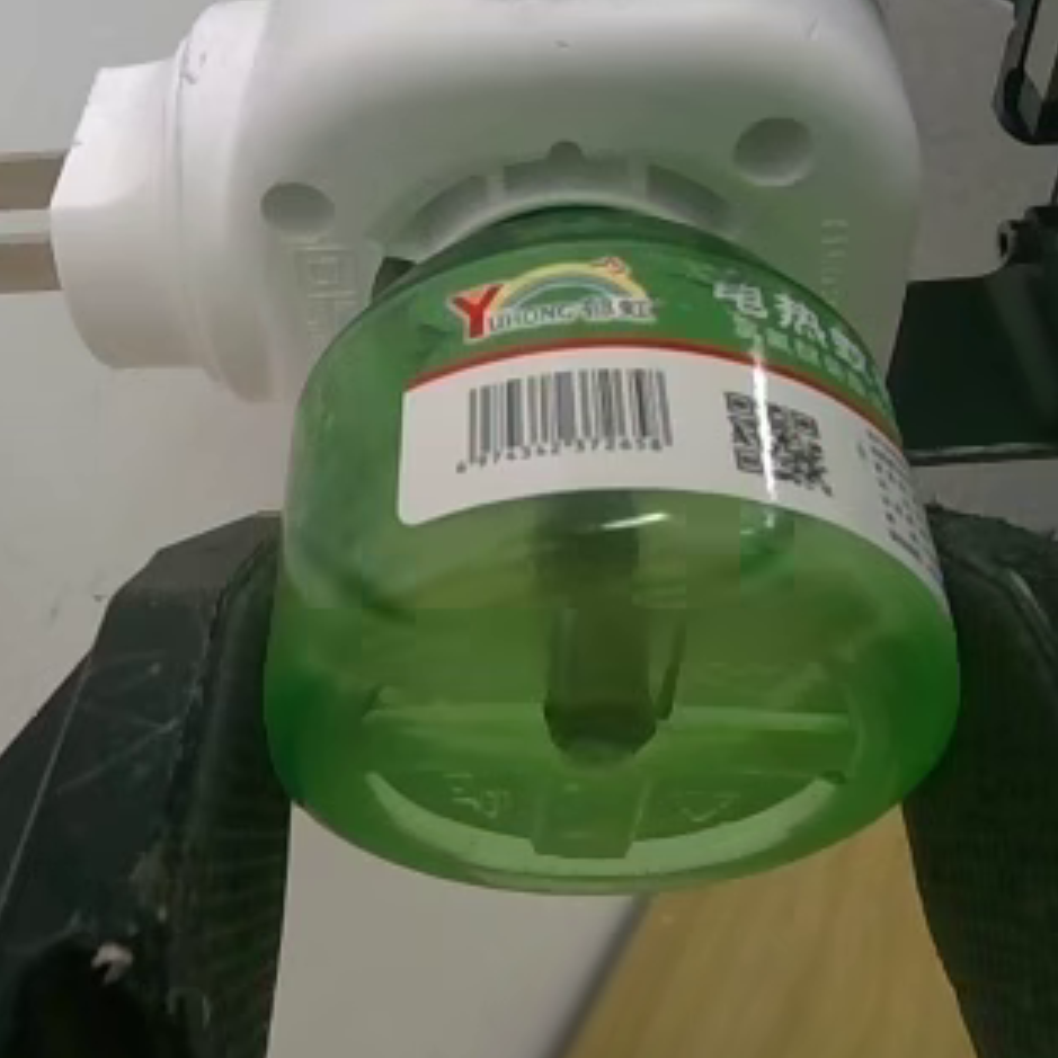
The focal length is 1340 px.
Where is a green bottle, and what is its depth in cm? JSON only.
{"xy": [616, 623], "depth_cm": 6.9}
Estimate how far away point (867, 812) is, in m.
0.079
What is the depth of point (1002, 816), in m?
0.072
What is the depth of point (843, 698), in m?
0.073
